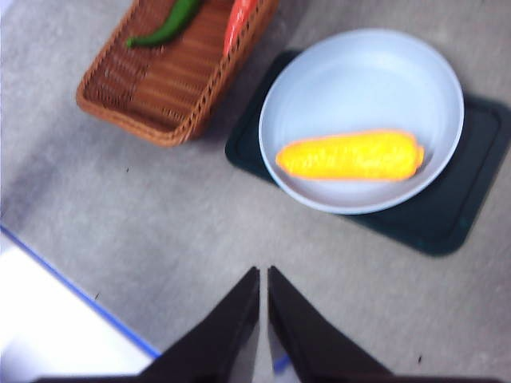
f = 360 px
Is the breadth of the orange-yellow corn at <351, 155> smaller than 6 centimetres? yes
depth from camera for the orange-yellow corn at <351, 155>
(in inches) I'd estimate 13.1 inches.
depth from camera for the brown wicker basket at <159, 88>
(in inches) I'd estimate 19.3 inches.
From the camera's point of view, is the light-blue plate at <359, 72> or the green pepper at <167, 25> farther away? The green pepper.
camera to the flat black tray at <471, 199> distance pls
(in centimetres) 32.6 centimetres.
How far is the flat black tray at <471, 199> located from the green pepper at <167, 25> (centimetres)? I'd say 42.3 centimetres.
